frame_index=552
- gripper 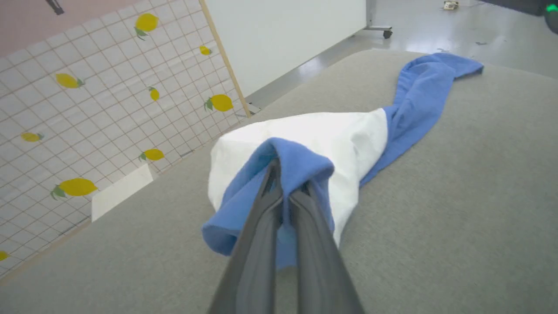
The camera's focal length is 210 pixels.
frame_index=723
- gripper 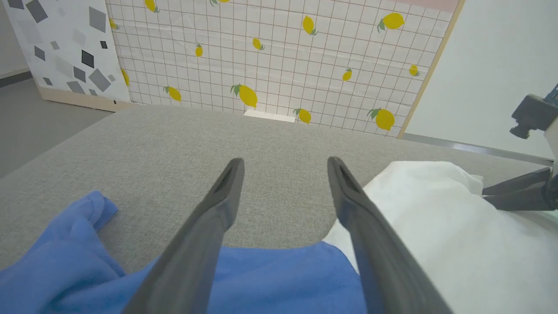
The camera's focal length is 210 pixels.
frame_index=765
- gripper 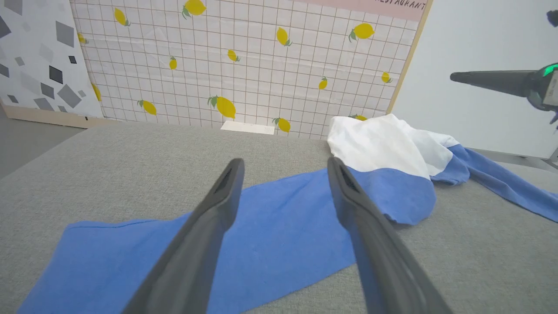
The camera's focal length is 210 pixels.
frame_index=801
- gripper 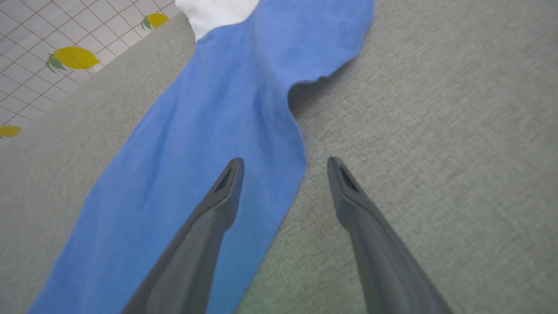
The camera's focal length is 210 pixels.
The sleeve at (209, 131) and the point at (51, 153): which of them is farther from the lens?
The point at (51, 153)
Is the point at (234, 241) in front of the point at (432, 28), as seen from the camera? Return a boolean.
True
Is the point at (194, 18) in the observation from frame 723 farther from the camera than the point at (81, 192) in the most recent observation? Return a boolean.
True
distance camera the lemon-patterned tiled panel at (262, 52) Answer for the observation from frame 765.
79.2 cm
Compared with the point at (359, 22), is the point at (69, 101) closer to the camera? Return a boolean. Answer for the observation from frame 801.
False
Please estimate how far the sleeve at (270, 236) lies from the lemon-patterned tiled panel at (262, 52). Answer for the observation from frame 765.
73.1 cm
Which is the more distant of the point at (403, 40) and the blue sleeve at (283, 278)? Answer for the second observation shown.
The point at (403, 40)
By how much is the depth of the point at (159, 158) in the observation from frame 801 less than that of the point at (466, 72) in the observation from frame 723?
74.8 cm
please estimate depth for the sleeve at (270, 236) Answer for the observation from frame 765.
21.9 cm
